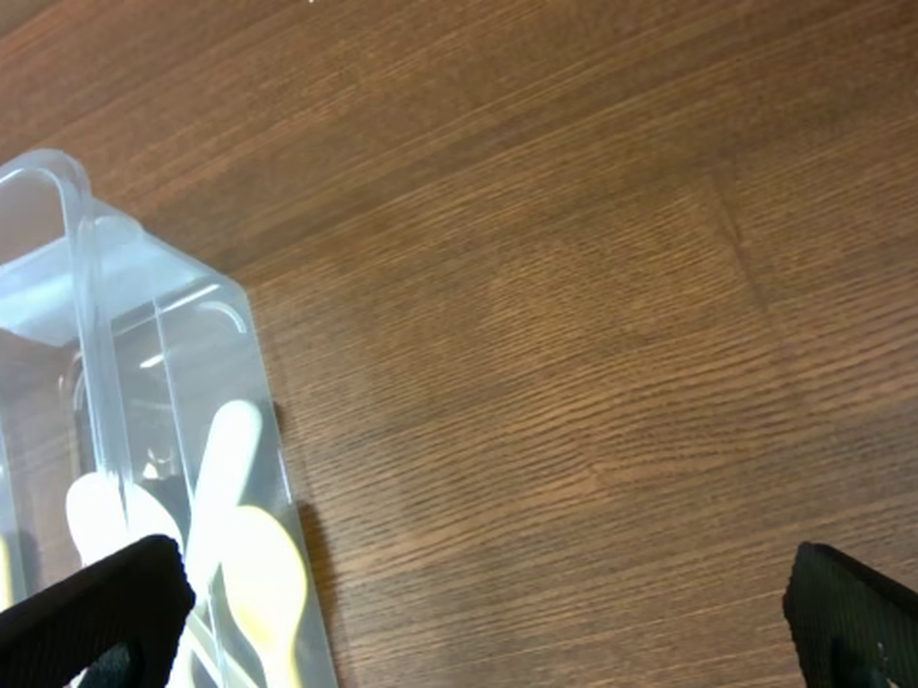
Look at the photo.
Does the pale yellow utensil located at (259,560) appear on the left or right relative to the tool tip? left
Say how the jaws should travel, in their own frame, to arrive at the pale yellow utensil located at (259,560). 0.087 m left, 0.103 m down, 0.107 m forward.
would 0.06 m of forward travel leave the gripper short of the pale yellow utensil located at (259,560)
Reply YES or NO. YES.
